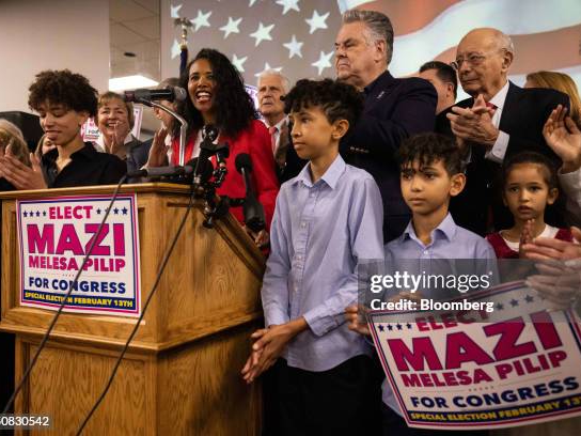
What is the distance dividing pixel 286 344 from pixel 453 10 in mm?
2890

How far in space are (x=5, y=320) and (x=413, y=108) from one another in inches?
56.4

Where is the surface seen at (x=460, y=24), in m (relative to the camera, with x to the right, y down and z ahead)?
(1.18, -1.34, 3.31)

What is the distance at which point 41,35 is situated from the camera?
5.39 metres

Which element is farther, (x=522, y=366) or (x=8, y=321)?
(x=8, y=321)

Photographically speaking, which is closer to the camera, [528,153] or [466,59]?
[528,153]

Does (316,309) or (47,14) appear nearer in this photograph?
(316,309)

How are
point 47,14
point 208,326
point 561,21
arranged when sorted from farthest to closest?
1. point 47,14
2. point 561,21
3. point 208,326

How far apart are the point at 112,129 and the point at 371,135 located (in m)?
1.96

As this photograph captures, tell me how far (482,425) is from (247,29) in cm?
391

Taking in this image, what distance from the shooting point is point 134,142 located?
116 inches

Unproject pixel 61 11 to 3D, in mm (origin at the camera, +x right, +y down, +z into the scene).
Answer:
(-2485, -2242, 5283)

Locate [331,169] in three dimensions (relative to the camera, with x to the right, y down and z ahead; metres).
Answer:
(0.12, -0.15, 1.46)

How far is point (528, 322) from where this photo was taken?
100 cm

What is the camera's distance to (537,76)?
2.32 meters

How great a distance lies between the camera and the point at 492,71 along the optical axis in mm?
2045

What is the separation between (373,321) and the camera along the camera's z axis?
114cm

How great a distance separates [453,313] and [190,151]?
1.29m

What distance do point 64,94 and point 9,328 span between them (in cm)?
94

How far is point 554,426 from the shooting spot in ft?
3.82

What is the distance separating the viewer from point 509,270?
1038mm

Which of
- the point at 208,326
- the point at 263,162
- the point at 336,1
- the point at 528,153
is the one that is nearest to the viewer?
the point at 208,326

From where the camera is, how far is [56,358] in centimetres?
130
